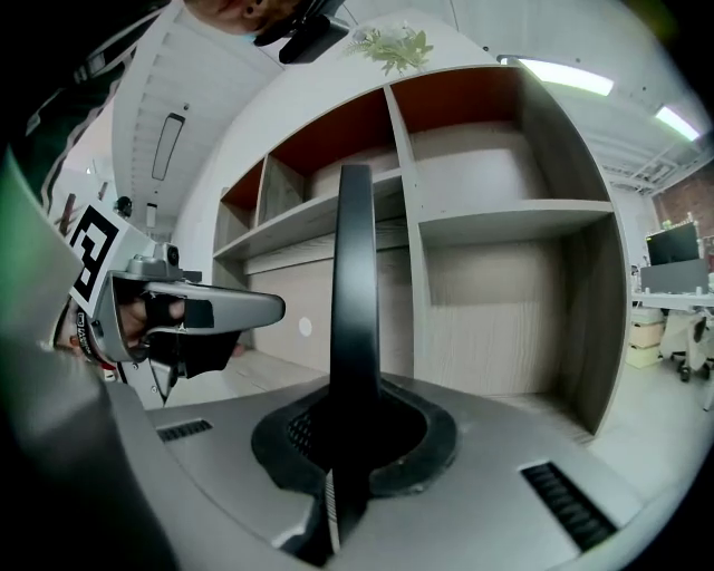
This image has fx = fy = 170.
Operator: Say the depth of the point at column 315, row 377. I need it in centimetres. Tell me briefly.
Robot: The depth is 36.3 cm.
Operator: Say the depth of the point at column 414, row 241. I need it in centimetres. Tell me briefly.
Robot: The depth is 17.2 cm.
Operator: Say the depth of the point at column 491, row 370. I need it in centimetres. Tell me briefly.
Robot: The depth is 23.1 cm.
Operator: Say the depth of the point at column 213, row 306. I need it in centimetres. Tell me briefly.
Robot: The depth is 9.6 cm.
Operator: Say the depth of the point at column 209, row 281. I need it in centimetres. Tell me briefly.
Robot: The depth is 84.1 cm.
